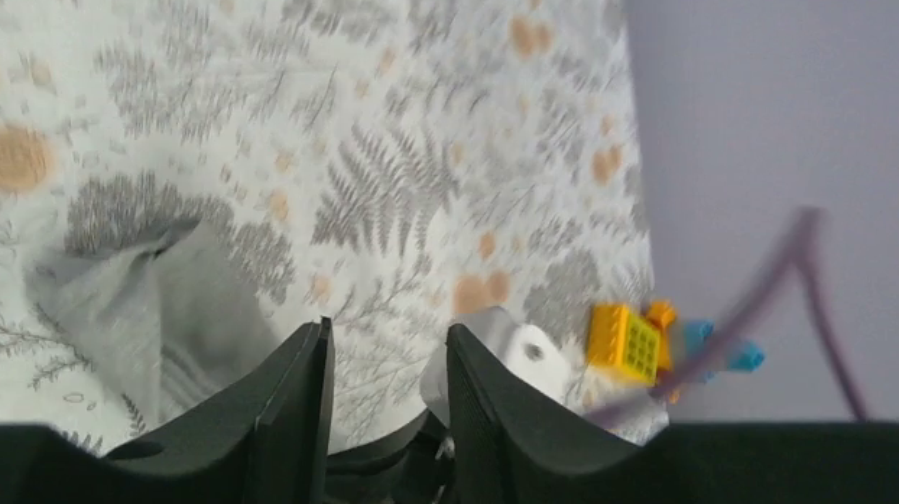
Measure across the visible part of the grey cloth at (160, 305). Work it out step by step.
Physical size ≈ 9.0 cm
Edges: (87, 359), (227, 256)
Size in the image = √((227 - 87)² + (359 - 256)²) = 174 px
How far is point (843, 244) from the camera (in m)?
0.68
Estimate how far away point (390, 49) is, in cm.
45.7
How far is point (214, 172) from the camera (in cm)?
34.6
